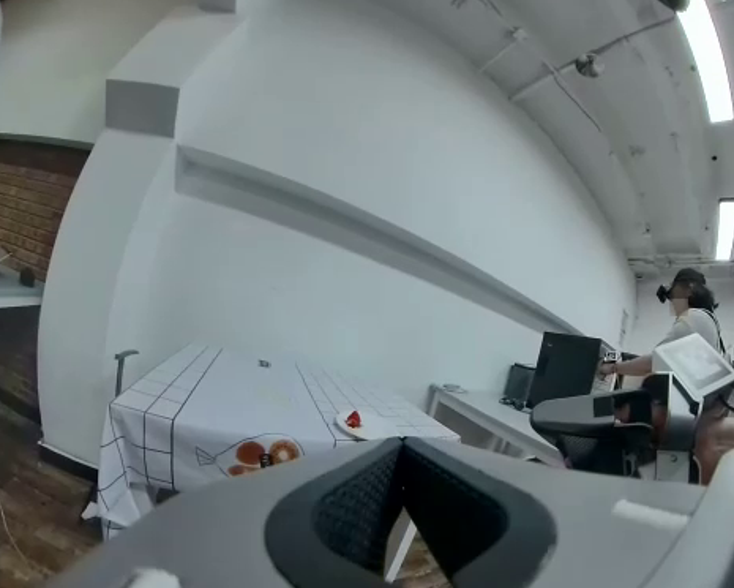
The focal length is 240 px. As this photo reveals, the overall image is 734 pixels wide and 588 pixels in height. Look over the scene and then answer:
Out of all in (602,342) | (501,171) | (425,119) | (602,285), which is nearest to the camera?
(602,342)

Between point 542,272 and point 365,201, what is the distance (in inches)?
53.06

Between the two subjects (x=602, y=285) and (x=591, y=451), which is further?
(x=602, y=285)

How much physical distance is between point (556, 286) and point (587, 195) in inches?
54.06

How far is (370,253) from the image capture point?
3.763 ft

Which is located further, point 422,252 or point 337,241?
point 422,252

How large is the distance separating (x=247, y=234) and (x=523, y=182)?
1.712 m

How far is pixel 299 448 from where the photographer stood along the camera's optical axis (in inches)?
15.52

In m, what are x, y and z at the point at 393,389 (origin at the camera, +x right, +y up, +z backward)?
(0.133, -0.503, -1.181)

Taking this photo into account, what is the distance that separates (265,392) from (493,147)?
1.764m

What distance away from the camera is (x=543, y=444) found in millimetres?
635

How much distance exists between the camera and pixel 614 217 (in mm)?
1978

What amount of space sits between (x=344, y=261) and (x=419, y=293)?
41.9cm

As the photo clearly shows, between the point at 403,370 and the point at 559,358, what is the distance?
85.7cm

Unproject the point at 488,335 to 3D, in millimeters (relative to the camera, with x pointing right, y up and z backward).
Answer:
(792, -264, -1407)

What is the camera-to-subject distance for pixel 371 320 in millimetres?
1146

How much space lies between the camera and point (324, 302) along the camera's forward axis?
107.6 centimetres

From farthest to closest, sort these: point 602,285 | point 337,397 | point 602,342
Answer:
point 602,285 → point 602,342 → point 337,397

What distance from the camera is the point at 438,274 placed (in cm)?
127.4

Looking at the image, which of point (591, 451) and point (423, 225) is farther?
point (423, 225)

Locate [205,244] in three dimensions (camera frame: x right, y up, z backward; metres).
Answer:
(-0.666, 0.216, -0.922)

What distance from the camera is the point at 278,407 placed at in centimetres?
51.8

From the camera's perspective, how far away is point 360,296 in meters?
1.131
